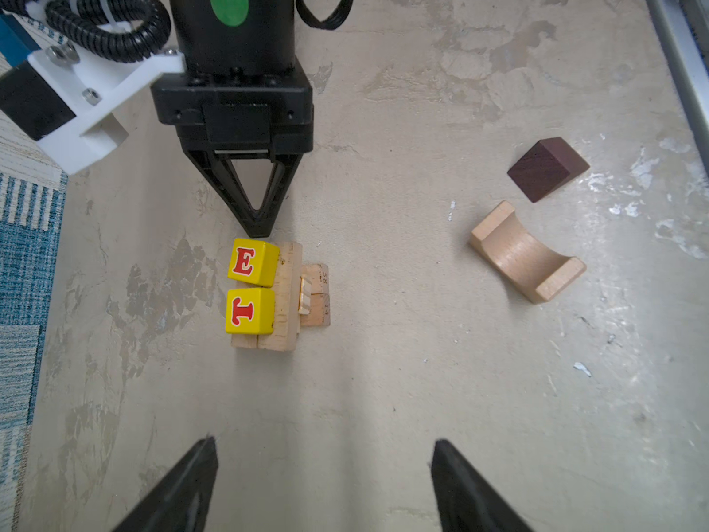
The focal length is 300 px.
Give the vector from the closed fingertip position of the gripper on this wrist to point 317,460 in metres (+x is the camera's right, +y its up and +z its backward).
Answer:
(-0.021, -0.101, -0.151)

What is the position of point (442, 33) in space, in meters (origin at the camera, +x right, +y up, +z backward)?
(0.078, 0.195, -0.271)

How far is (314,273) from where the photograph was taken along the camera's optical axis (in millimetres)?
256

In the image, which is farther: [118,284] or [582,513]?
[118,284]

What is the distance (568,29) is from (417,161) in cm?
13.9

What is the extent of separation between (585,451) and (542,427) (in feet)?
0.074

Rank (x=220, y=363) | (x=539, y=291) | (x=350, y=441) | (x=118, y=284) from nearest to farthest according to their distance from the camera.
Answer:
(x=539, y=291), (x=350, y=441), (x=220, y=363), (x=118, y=284)

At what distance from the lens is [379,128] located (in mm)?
276

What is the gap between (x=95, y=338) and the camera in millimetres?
354

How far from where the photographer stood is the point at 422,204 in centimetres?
25.3

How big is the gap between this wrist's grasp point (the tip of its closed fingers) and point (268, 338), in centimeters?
12.8

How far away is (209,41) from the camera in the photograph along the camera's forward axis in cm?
11.9

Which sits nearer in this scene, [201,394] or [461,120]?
[461,120]

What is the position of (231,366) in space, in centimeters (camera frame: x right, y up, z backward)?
(-12.3, -9.2, -28.5)

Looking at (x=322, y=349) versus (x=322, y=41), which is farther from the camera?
(x=322, y=41)

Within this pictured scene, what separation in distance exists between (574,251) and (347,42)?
0.891 ft

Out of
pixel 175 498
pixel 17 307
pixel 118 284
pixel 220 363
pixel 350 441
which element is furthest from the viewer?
pixel 17 307

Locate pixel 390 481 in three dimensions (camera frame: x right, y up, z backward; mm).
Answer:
(25, -148, -228)

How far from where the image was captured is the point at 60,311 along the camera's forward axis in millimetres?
387

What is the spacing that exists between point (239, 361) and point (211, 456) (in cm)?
21.1

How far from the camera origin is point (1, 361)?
14.63 inches

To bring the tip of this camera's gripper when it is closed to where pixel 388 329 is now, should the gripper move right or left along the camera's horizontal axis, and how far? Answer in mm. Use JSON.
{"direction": "right", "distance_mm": 37}

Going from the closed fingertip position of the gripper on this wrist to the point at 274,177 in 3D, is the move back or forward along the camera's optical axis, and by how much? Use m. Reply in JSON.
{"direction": "forward", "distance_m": 0.085}

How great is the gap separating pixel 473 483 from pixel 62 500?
0.504 m

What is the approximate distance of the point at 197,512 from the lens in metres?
0.078

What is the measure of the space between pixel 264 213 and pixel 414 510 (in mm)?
221

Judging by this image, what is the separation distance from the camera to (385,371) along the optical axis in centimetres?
24.1
